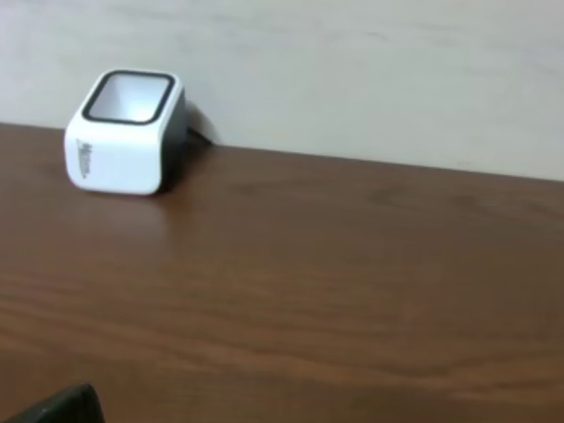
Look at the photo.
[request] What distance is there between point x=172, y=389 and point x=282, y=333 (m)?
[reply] Looks like 0.080 metres.
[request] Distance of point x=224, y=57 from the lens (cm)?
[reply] Close to 60.4 centimetres.
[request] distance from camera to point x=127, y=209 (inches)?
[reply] Maybe 20.1 inches.
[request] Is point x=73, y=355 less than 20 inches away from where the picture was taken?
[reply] yes
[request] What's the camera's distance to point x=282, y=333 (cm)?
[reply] Roughly 36.0 centimetres.
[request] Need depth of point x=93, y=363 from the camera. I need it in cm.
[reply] Depth: 33.8 centimetres.
